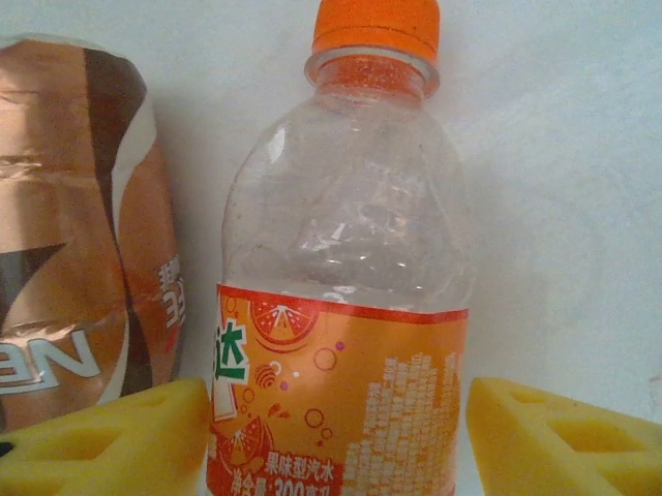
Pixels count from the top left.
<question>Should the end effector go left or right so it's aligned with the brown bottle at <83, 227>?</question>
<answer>Left</answer>
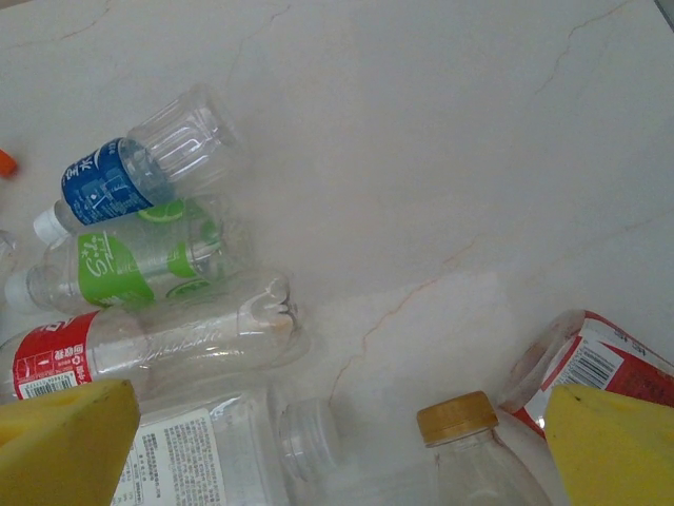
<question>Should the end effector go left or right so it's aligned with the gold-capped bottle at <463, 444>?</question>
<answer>Right</answer>
